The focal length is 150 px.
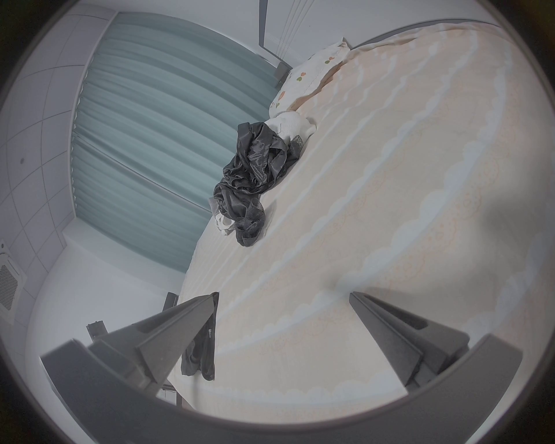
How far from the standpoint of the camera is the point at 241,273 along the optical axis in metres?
0.281

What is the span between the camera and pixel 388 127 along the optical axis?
130mm

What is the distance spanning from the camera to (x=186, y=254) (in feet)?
6.928

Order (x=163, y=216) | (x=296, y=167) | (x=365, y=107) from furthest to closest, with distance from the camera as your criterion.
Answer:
(x=163, y=216), (x=296, y=167), (x=365, y=107)

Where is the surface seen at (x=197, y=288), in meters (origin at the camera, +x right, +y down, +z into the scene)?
(-0.354, 0.298, 0.593)

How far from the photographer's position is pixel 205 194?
5.358 feet

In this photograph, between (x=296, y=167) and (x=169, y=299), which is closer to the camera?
(x=296, y=167)

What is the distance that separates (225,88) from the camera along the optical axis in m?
1.025

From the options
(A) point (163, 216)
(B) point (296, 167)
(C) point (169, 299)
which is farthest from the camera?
(C) point (169, 299)

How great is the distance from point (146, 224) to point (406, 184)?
98.58 inches

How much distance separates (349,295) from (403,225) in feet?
0.222

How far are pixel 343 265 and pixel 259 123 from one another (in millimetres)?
329

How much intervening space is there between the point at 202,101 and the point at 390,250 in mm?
1674

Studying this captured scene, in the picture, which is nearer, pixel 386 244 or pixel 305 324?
pixel 386 244

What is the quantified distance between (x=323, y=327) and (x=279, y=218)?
0.586 feet

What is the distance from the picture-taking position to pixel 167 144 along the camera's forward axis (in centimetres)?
121.5

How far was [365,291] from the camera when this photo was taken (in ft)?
0.308

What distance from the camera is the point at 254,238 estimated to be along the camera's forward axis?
28.3 cm

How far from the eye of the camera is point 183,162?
1367mm

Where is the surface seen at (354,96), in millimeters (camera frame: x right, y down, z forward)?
(151, -243, 213)

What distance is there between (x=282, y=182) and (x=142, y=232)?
245.7 centimetres

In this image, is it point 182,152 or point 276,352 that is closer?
point 276,352

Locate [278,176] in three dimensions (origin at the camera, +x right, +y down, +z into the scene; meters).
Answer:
(0.004, -0.100, 0.314)
